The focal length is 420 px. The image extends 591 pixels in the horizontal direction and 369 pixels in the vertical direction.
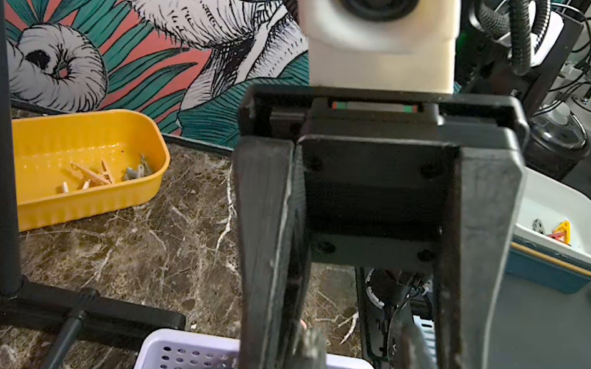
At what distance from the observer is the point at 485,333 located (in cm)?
10.9

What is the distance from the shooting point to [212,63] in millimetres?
796

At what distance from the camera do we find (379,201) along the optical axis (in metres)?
0.15

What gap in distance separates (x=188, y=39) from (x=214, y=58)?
5.5 cm

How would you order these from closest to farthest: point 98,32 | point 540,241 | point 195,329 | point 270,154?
point 270,154 → point 195,329 → point 540,241 → point 98,32

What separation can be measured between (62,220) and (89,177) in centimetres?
8.1

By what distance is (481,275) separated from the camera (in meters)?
0.12

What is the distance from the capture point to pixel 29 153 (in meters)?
0.71

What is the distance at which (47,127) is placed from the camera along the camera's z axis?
0.70 metres

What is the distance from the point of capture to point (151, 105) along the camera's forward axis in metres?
0.86

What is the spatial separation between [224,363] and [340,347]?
184 millimetres

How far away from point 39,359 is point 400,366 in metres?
0.56

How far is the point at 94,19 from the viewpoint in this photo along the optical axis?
0.76 meters

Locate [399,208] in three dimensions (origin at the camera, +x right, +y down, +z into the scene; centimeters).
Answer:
(3.9, 0.7, 15.4)

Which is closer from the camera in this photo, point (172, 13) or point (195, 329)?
point (195, 329)

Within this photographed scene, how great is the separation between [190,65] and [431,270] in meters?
0.72

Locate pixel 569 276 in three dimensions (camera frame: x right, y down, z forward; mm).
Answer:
(506, 156, 751)

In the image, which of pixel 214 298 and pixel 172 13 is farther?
pixel 172 13

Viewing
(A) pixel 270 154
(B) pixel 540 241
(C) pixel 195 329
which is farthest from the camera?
(B) pixel 540 241

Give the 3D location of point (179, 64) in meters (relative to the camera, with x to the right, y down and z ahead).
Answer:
(-0.214, -0.216, 0.802)

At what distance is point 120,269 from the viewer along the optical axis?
0.63 meters

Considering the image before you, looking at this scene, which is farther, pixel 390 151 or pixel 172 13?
pixel 172 13

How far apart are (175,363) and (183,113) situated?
484 mm
